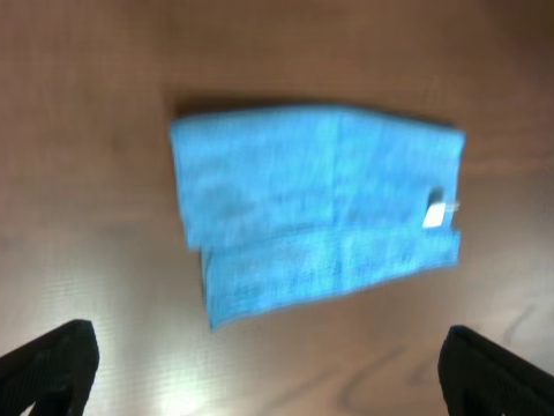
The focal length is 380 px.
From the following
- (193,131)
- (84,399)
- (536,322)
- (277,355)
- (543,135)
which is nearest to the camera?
(84,399)

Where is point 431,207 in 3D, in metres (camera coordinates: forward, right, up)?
(0.394, 0.160, 0.001)

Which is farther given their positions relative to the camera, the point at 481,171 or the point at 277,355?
the point at 481,171

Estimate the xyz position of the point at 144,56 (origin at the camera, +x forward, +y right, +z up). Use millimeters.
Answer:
(298, -107, 123)

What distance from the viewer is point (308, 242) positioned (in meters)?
0.36

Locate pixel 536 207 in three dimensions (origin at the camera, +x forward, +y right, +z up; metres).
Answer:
(0.466, 0.318, 0.001)

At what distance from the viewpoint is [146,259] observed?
321 mm

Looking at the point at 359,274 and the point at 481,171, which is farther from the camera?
the point at 481,171

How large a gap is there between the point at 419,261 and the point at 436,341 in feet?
0.35

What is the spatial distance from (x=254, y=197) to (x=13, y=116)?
19.7 cm

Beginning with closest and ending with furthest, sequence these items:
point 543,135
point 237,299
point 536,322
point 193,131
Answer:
point 193,131 → point 237,299 → point 543,135 → point 536,322

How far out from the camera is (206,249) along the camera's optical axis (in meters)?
0.33

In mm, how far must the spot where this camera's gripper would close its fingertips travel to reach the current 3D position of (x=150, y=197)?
246

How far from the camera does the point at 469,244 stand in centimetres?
43.9

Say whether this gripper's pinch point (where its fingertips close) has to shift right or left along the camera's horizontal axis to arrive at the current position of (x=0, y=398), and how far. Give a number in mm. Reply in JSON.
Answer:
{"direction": "left", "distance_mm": 43}

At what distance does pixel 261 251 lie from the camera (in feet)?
1.14

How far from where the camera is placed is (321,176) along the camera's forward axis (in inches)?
13.74

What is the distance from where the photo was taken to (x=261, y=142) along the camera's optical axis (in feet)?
1.04

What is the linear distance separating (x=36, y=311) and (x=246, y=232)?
0.604ft

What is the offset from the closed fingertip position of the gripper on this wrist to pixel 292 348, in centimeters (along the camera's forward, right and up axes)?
(28.6, 1.9, -10.9)

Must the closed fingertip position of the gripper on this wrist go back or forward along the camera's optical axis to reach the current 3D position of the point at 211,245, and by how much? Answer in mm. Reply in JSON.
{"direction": "forward", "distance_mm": 232}

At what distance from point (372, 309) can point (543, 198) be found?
0.26 m

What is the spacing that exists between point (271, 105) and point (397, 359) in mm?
313

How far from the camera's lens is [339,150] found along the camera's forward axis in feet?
1.15

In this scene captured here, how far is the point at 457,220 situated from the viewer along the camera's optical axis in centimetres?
42.8

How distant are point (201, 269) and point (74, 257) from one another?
105 mm
